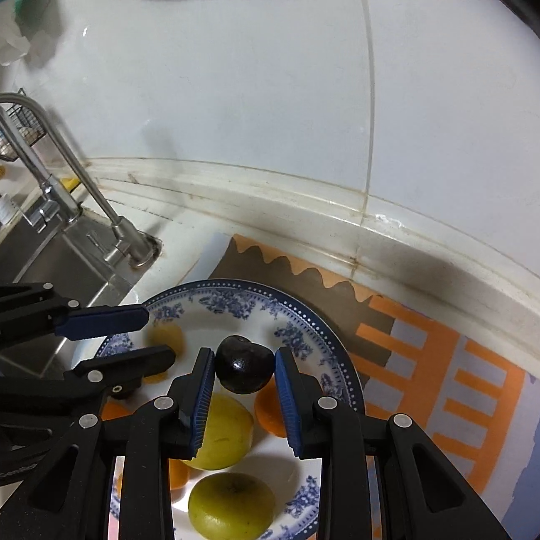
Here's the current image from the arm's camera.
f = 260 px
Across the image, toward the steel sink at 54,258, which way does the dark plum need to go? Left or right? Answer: left
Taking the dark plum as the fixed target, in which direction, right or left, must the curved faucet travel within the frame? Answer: right
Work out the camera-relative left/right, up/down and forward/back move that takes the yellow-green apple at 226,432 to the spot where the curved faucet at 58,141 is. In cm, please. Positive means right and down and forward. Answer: -14.9, -19.9, 3.2
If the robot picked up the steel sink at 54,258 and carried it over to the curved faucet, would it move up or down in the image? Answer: up
